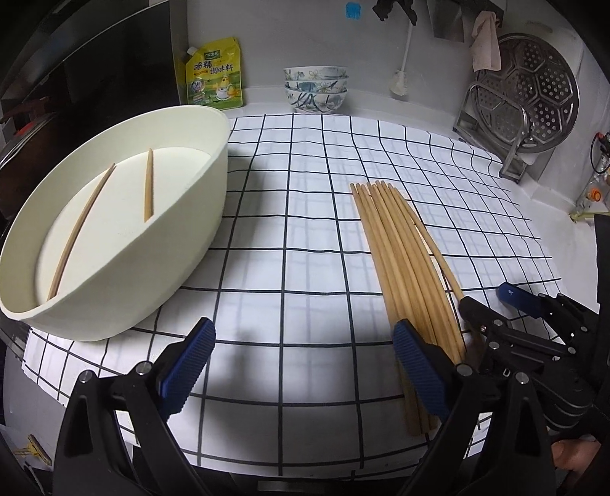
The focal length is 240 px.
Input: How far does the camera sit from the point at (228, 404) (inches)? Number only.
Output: 4.5
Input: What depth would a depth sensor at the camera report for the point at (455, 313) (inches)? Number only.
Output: 6.4
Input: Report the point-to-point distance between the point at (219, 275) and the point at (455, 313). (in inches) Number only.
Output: 7.7
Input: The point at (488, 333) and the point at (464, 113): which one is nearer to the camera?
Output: point at (488, 333)
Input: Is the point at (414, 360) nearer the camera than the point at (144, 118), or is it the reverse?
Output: point at (414, 360)
